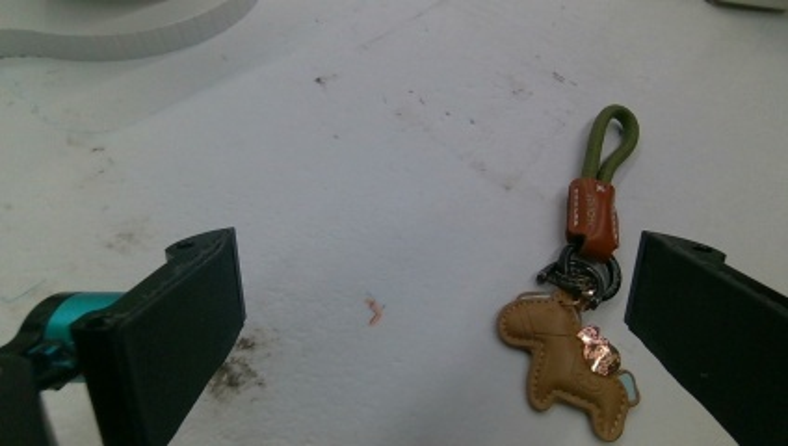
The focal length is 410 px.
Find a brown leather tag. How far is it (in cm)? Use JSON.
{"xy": [591, 218], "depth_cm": 17.8}
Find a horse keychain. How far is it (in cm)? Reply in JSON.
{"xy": [575, 376], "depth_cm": 14.8}
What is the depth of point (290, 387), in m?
0.145
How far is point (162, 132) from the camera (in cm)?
20.0
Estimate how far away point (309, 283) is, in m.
0.166
